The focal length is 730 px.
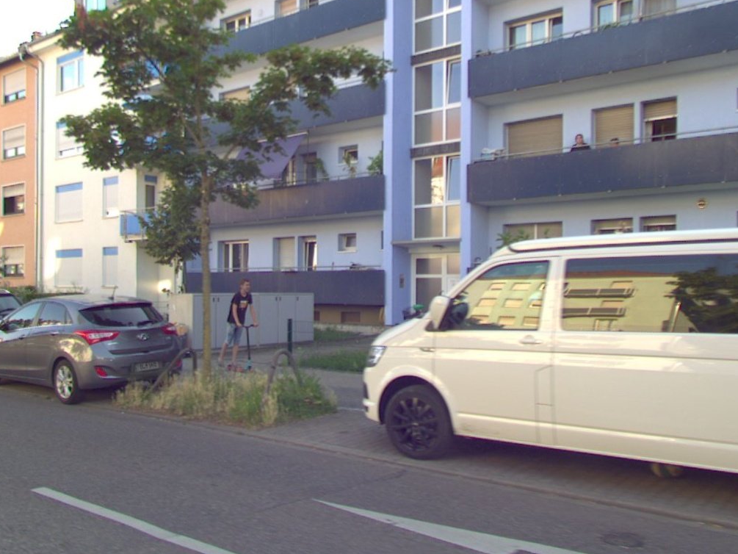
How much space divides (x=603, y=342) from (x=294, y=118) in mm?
5464

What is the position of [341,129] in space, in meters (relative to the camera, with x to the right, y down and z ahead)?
(-0.91, -4.62, 23.63)

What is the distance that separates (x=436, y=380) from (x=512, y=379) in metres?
0.72

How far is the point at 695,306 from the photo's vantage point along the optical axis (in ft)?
18.7

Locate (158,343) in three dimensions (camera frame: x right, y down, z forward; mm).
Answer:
(-3041, 928, 10338)

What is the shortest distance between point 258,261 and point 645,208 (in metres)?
13.1

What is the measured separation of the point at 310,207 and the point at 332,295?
286cm

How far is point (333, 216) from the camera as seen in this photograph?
76.9ft

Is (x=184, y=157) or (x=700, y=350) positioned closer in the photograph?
(x=700, y=350)

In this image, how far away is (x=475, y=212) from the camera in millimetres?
20237

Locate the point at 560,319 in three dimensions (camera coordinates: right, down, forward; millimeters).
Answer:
(1544, 335, 6154)

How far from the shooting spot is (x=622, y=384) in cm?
581

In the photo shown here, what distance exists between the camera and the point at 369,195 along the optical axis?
21.8 meters

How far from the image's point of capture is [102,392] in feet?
34.8

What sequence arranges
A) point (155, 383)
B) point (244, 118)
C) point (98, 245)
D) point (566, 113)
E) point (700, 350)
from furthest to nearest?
1. point (98, 245)
2. point (566, 113)
3. point (155, 383)
4. point (244, 118)
5. point (700, 350)

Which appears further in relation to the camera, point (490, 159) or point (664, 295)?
point (490, 159)

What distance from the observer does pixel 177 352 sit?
10.6 m

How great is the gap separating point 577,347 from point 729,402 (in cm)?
111

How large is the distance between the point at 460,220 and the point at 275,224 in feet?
26.1

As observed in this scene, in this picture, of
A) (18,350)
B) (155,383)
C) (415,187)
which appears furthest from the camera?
(415,187)

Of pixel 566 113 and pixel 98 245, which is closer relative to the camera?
pixel 566 113

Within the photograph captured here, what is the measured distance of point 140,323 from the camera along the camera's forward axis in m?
10.2

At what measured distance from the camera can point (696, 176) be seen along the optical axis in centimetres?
1667
